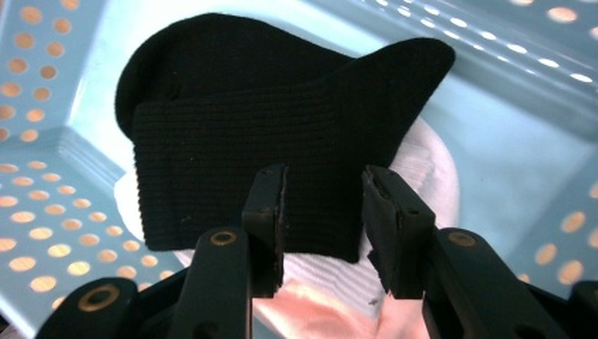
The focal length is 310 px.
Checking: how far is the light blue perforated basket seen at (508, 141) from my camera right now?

About 0.134 m.

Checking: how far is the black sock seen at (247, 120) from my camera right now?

About 0.137 m.

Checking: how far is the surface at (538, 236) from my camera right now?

About 0.127 m.

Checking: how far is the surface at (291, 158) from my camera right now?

About 0.120 m.

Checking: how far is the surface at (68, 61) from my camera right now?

About 0.195 m.

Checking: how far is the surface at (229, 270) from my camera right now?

About 0.061 m.

